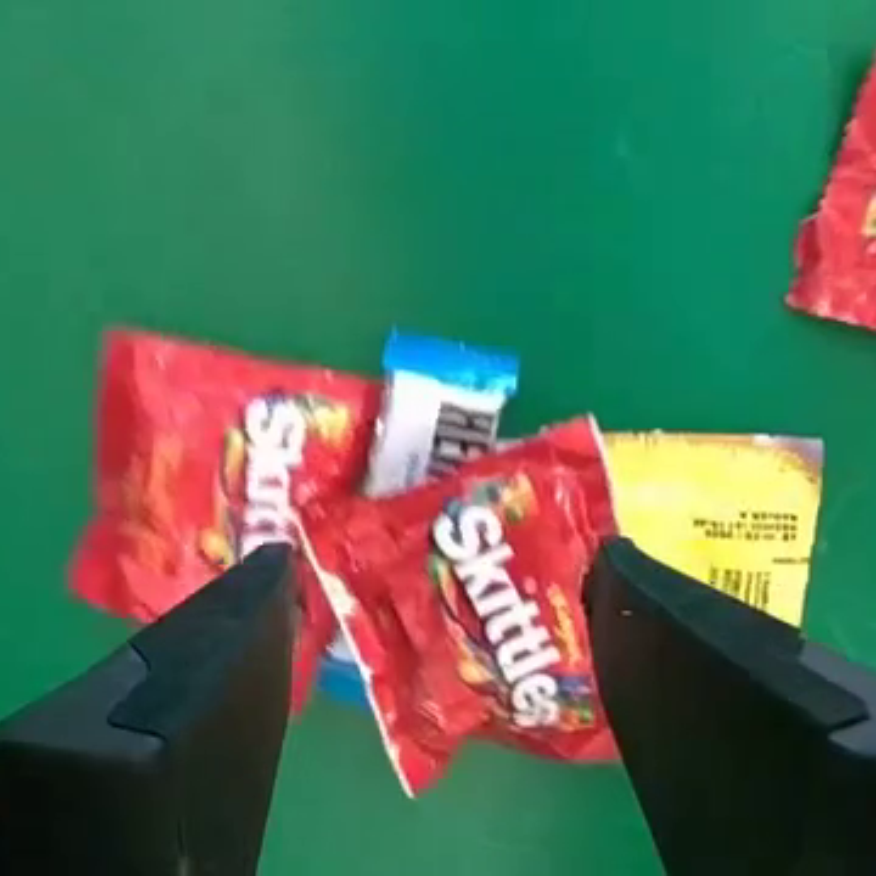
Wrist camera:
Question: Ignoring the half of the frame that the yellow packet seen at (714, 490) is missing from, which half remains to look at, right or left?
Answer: right

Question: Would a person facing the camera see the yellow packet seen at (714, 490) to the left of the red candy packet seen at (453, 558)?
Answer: yes

